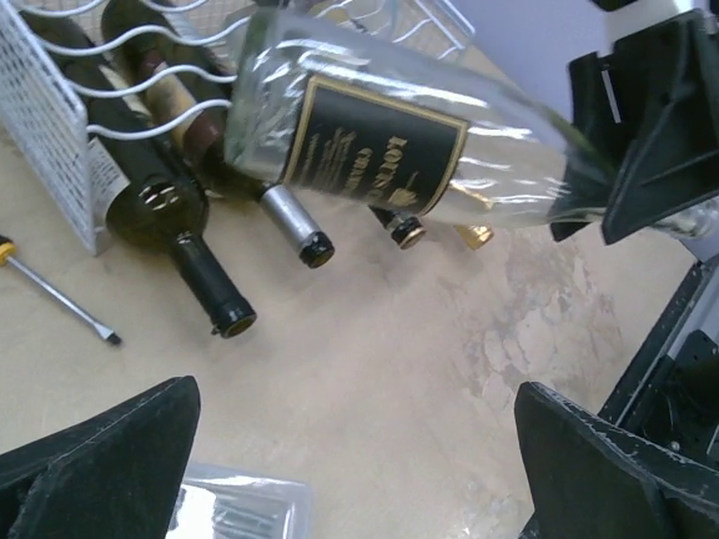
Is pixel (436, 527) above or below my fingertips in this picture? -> Below.
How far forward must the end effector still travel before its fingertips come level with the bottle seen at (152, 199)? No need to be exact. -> ~0.22 metres.
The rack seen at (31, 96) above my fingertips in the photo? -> Yes.
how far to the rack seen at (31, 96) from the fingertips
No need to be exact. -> ~0.33 metres.
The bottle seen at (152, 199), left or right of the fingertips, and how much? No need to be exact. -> Left by 0.15 metres.
